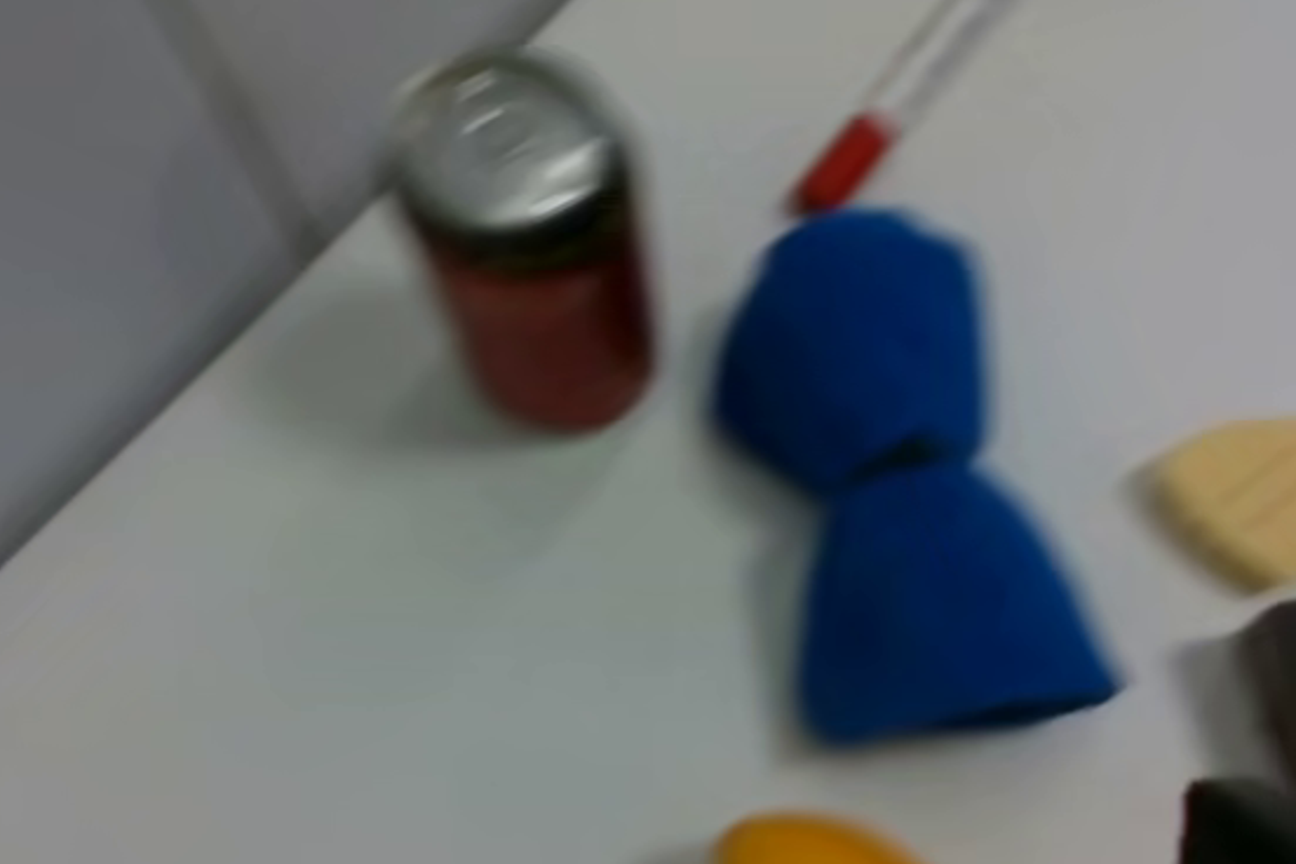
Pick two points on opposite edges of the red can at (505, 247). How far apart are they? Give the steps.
True size ~ 5.4 cm
Edges: (431, 262), (634, 222)
Size in the image = sqrt((634 - 431)**2 + (262 - 222)**2) = 207 px
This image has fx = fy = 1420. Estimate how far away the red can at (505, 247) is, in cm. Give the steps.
Distance from the camera = focal length * true size / size in the image = 1420 * 5.4 / 207 = 37.0 cm
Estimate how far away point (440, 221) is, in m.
0.358
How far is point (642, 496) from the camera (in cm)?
45.0
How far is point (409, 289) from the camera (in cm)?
48.7
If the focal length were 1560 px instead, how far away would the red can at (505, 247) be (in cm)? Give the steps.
Distance from the camera = focal length * true size / size in the image = 1560 * 5.4 / 207 = 40.7 cm
